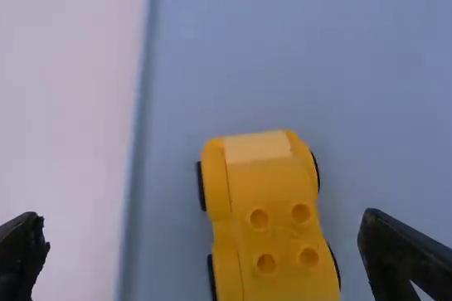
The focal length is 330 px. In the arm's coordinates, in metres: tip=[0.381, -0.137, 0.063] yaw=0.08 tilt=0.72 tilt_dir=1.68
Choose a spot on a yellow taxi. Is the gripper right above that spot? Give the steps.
Yellow taxi: pixel (269, 215)
Going straight down, the gripper lands at: (205, 217)
Offset right in the image ≈ 0.026 m
Offset up in the image ≈ 0.002 m
Image right, in the arm's axes = (cos(yaw), sin(yaw)) = (cos(0.08), sin(0.08)) = (0.997, 0.080)
Image up, in the arm's axes = (-sin(yaw), cos(yaw)) = (-0.080, 0.997)
Move = offset right * image right + offset up * image up = 0.026 * (0.997, 0.080) + 0.002 * (-0.080, 0.997) = (0.026, 0.004) m
Target = tip + move = (0.381, -0.137) + (0.026, 0.004) = (0.407, -0.133) m
Distance to move = sqrt(0.026^2 + 0.004^2) = 0.026 m
Lined up (within 0.02 m)? 0.026 >= 0.02, so no
